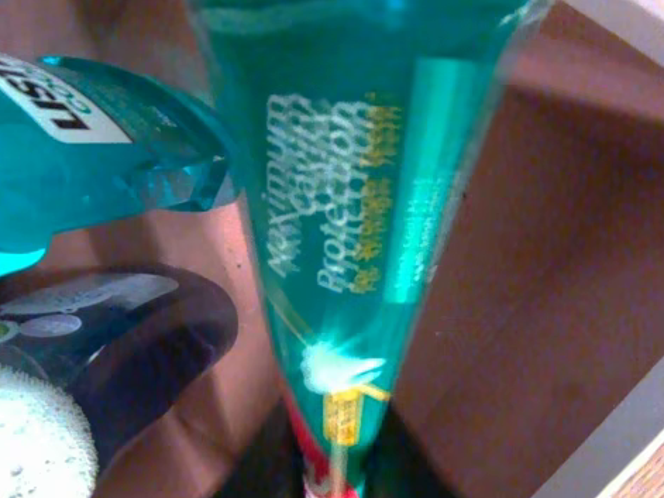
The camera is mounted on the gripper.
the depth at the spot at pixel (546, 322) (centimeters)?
14.4
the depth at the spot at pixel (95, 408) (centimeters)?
10.9
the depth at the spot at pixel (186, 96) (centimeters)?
16.2
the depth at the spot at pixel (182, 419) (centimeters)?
20.9
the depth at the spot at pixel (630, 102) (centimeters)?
10.0
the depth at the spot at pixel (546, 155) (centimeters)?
15.9
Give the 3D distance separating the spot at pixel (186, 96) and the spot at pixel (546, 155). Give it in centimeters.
12.8
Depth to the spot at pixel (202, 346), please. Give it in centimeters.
17.2
